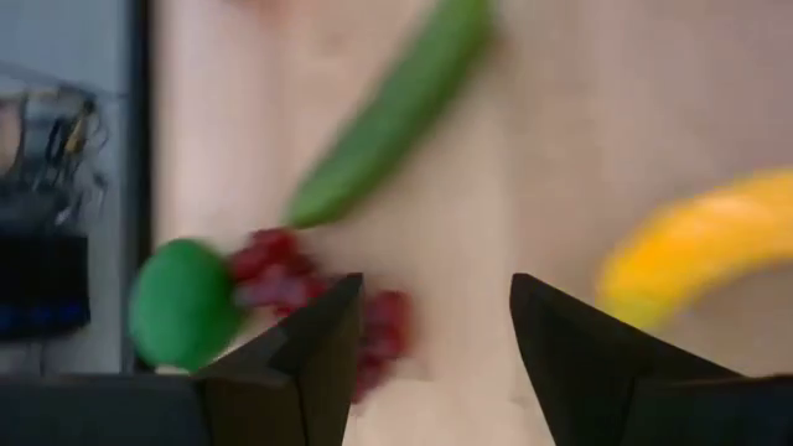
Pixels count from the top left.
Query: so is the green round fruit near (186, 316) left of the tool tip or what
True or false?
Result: true
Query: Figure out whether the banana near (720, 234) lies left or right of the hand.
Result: right
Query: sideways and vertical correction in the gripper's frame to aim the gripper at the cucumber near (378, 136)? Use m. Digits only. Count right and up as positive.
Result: (-0.02, 0.03)
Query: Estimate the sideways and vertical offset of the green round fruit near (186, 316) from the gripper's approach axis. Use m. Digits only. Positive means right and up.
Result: (-0.14, -0.08)
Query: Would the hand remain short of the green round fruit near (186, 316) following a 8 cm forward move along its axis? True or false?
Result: true
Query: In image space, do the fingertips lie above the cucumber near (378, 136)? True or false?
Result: false
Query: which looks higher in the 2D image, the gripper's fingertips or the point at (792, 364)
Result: the gripper's fingertips
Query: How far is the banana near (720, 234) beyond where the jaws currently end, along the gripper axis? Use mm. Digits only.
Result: 34
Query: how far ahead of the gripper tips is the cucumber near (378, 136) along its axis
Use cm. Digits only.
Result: 11
